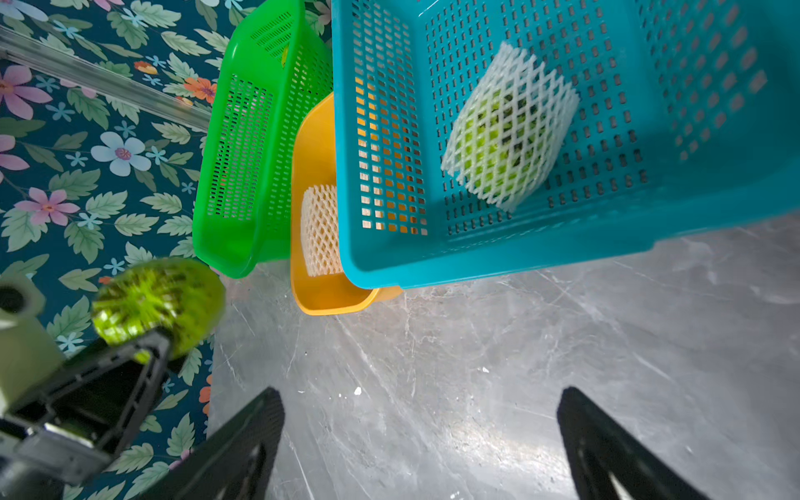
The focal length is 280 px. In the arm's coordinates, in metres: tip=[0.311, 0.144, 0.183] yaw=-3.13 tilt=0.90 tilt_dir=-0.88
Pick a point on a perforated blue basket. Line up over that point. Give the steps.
Perforated blue basket: pixel (679, 158)
Spot straight below the gripper: (547, 345)
Gap right in the picture ≈ 0.093 m
Gap up in the picture ≈ 0.119 m
Picture right, in the arm's axes = (cos(yaw), sin(yaw)) = (cos(-3.13), sin(-3.13)) = (-1.000, -0.012)
Picture up, in the arm's axes = (-sin(yaw), cos(yaw)) = (0.012, -1.000)
Move = gap right × picture right + gap up × picture up = 0.093 × (-1.000, -0.012) + 0.119 × (0.012, -1.000) = (-0.092, -0.120) m
New position = tip + move = (0.311, 0.144) + (-0.092, -0.120) = (0.219, 0.024) m
Distance to move = √((-0.092)² + (-0.120)²) = 0.151 m
Lined up before the move (within 0.02 m)? 0.151 ≥ 0.02, so no
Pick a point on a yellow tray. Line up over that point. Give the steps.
Yellow tray: pixel (326, 296)
Spot straight below the gripper: (547, 345)
Gap right in the picture ≈ -0.247 m
Gap up in the picture ≈ 0.038 m
Picture right, in the arm's axes = (cos(yaw), sin(yaw)) = (cos(-3.13), sin(-3.13)) = (-1.000, -0.012)
Picture up, in the arm's axes = (-sin(yaw), cos(yaw)) = (0.012, -1.000)
Move = gap right × picture right + gap up × picture up = -0.247 × (-1.000, -0.012) + 0.038 × (0.012, -1.000) = (0.247, -0.035) m
New position = tip + move = (0.311, 0.144) + (0.247, -0.035) = (0.558, 0.109) m
Distance to move = √(0.247² + (-0.035)²) = 0.249 m
Lined up before the move (within 0.02 m)? 0.249 ≥ 0.02, so no
